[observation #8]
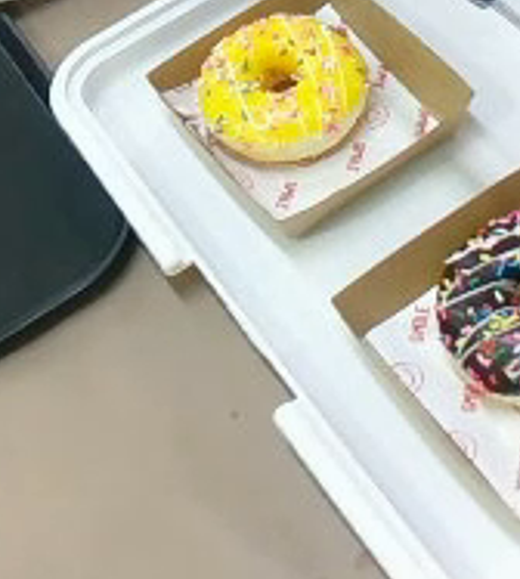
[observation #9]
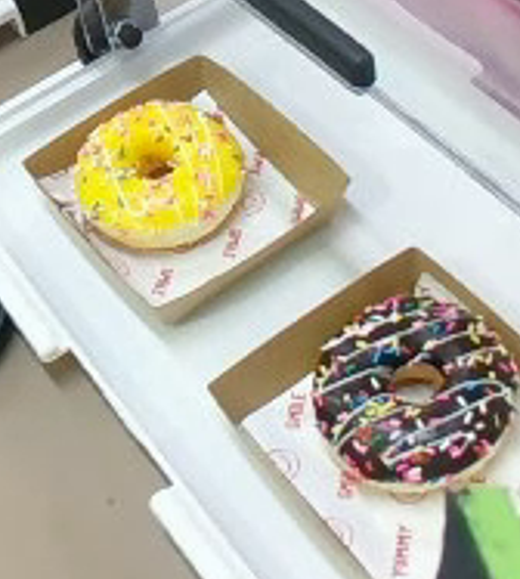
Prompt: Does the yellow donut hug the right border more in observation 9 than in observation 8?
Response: no

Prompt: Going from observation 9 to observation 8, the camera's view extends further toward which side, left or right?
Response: left

